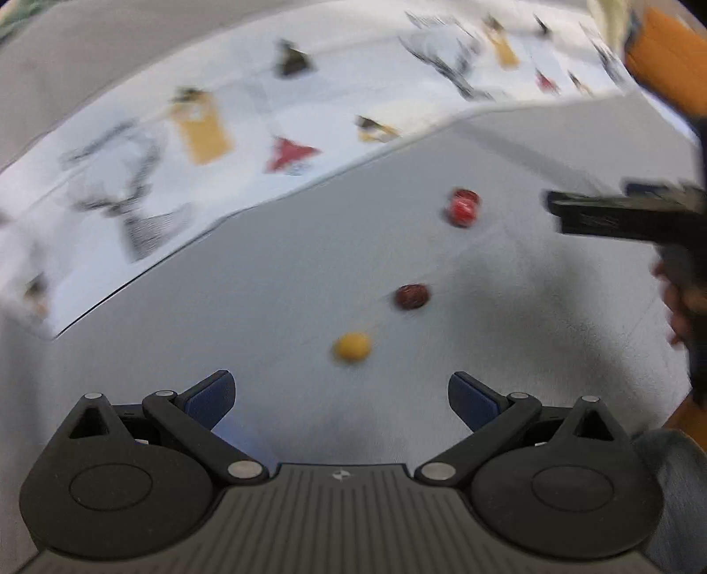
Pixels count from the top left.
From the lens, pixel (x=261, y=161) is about 17.5 inches away.
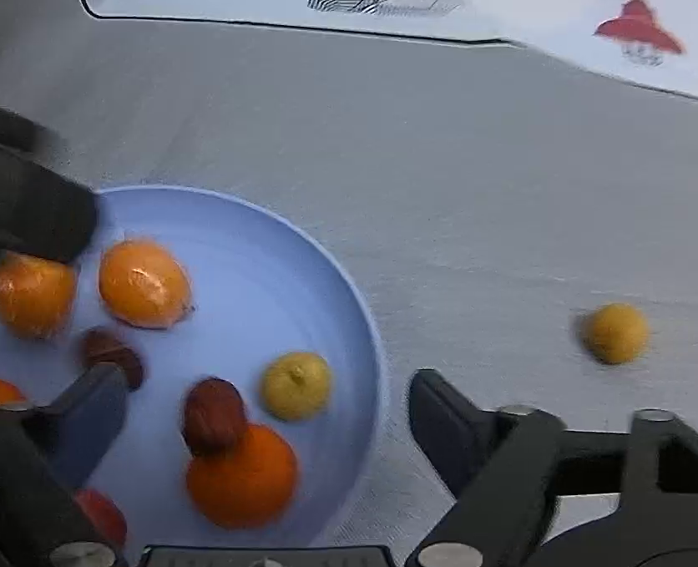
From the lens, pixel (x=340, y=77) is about 15.5 inches away.
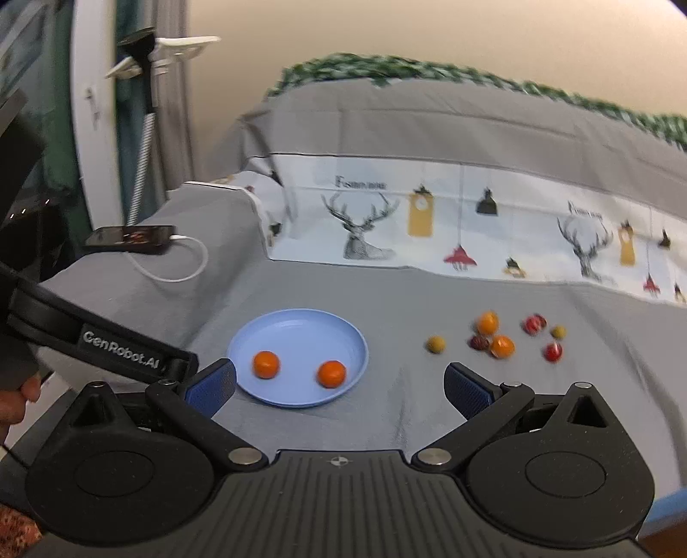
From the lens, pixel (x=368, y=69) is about 28.8 inches away.
